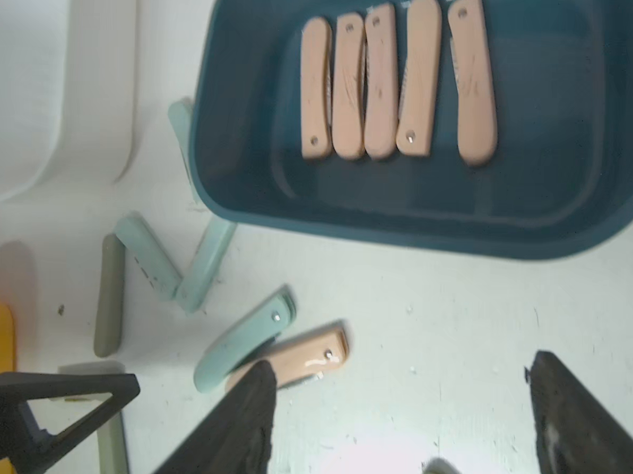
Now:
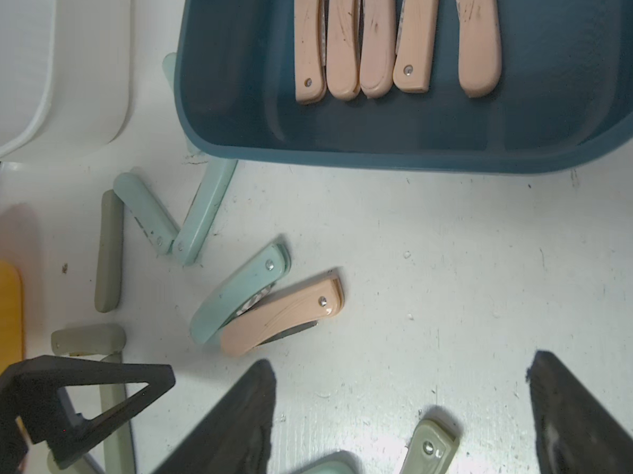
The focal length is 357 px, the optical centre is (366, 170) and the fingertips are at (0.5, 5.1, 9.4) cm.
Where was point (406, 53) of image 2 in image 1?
[408, 120]
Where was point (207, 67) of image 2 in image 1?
[218, 128]
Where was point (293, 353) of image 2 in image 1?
[298, 402]
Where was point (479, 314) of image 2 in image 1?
[479, 369]
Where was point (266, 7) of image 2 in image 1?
[273, 65]
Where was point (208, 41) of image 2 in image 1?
[220, 103]
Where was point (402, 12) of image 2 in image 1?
[405, 81]
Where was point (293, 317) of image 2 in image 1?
[299, 368]
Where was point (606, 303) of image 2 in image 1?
[595, 362]
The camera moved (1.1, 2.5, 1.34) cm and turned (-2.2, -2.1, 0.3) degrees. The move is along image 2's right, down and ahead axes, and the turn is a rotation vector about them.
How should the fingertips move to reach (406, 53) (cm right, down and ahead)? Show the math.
In image 1: (408, 120)
Lens distortion: small, but non-square pixels can throw off triangulation
Estimated depth ≈ 20.5 cm
Right of the camera ≈ 2.3 cm
Down from the camera ≈ -6.3 cm
Offset = (right, down, depth) − fingertips = (2.3, -6.3, 20.5) − (0.5, 5.1, 9.4) = (1.8, -11.4, 11.1) cm
If I closed now, would that point be between the fingertips? no
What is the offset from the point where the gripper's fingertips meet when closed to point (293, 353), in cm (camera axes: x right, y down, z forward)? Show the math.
In image 1: (298, 402)
Lens distortion: small, but non-square pixels can throw off triangulation
Estimated depth ≈ 22.1 cm
Right of the camera ≈ -4.5 cm
Down from the camera ≈ 10.6 cm
Offset = (right, down, depth) − fingertips = (-4.5, 10.6, 22.1) − (0.5, 5.1, 9.4) = (-5.0, 5.5, 12.7) cm
If I closed now, would that point be between the fingertips? no
